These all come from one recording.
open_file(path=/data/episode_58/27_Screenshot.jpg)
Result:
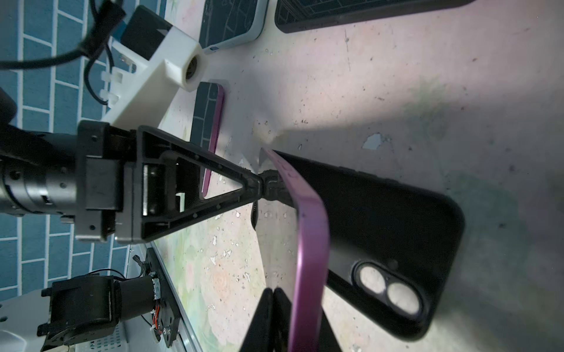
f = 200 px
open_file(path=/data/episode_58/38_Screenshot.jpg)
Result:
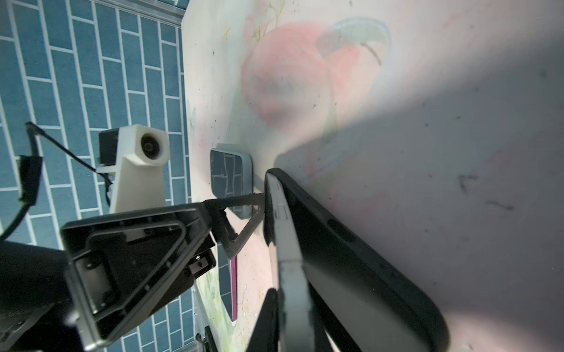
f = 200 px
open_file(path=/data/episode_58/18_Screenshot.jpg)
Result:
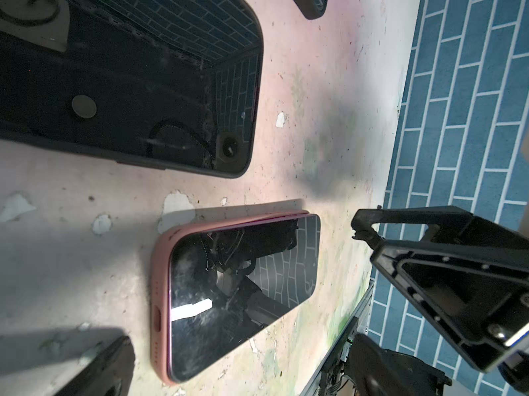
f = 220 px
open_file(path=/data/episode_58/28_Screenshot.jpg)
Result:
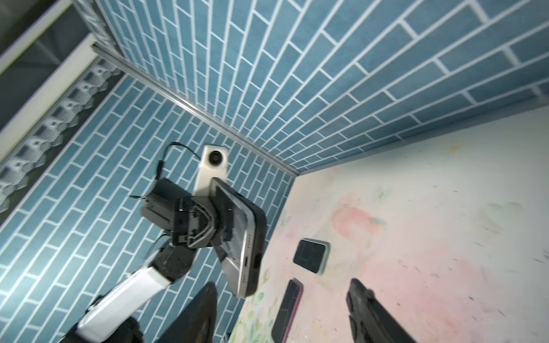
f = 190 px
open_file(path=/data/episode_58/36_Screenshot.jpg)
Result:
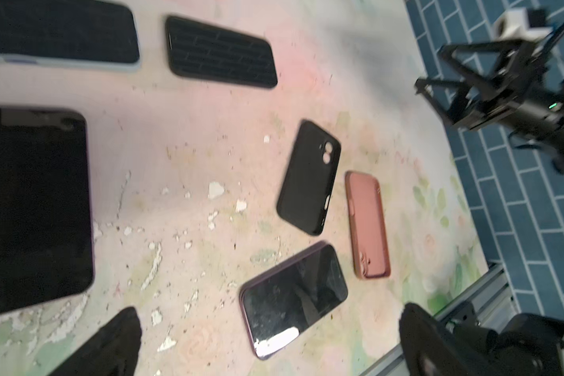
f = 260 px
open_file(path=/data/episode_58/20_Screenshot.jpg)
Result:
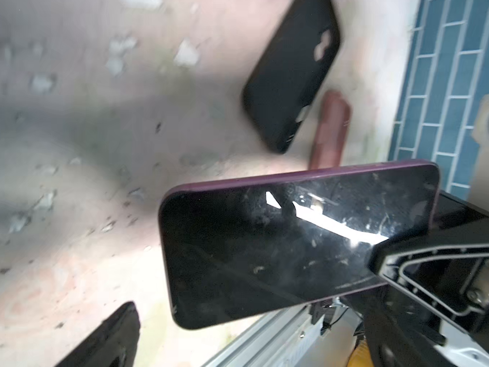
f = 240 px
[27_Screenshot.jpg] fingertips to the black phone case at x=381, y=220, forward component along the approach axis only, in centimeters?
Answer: 3.3
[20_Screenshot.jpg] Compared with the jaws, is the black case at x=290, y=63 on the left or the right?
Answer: right
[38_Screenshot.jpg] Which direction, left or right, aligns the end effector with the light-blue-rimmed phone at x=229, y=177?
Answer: left
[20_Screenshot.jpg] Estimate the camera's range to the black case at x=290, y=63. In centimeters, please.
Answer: 22.5
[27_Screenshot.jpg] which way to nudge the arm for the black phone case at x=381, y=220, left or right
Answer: right
